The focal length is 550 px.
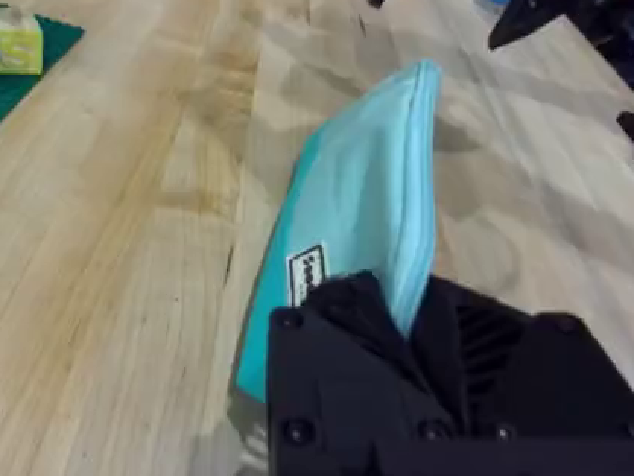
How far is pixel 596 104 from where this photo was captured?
24.96 inches

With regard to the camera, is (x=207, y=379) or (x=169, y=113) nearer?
(x=207, y=379)

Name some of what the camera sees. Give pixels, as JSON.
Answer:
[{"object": "fabric", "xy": [362, 207]}]

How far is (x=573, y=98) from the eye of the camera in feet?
2.05

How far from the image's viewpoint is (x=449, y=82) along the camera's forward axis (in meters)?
0.55

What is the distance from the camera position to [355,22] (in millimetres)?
594

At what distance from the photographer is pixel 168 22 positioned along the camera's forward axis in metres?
0.46

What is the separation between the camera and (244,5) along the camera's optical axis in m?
0.54

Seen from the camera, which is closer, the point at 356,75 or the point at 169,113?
the point at 169,113

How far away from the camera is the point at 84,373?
8.48 inches

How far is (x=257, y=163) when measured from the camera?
0.36 meters

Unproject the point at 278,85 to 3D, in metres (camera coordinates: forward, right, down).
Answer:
(0.443, -0.031, -0.121)

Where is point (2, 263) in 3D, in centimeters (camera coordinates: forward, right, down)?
(23.8, -14.3, 1.2)

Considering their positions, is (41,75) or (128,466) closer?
(128,466)

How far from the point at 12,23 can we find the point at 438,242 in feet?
0.97

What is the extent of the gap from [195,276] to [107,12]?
0.29 m

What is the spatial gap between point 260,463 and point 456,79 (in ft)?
1.49

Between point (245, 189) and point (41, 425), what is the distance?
0.592 feet
